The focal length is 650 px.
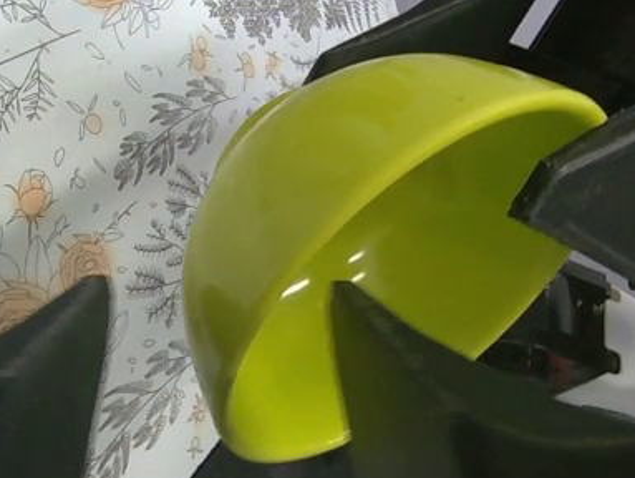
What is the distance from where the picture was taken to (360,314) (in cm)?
12.1

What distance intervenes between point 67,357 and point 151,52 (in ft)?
0.77

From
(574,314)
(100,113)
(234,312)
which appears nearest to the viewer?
(234,312)

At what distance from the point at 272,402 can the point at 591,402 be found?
0.964ft

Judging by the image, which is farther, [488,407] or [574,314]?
[574,314]

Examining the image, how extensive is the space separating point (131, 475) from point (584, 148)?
224 millimetres

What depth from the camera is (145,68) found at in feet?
0.99

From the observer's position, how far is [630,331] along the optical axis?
0.40m

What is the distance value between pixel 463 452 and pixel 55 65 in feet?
0.80

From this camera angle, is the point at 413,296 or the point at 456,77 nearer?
the point at 456,77

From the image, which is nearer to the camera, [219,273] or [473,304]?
[219,273]

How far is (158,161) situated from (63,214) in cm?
6.5

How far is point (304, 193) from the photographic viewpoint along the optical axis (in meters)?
0.12

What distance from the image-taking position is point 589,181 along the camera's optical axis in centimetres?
14.0

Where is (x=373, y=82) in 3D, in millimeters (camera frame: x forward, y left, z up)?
(129, -11, 31)

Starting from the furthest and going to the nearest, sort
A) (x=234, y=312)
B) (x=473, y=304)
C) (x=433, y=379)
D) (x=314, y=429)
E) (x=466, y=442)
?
(x=473, y=304), (x=314, y=429), (x=234, y=312), (x=433, y=379), (x=466, y=442)

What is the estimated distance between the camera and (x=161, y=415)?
29.3 cm

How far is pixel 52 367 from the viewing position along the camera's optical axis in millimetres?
98

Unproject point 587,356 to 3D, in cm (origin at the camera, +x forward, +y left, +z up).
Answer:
(38.2, -14.7, -6.4)

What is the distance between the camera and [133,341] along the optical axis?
28.1cm

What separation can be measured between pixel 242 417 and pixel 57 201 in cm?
14.6

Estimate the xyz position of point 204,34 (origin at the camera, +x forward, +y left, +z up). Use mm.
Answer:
(349, 62, 113)

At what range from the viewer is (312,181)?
0.12 metres
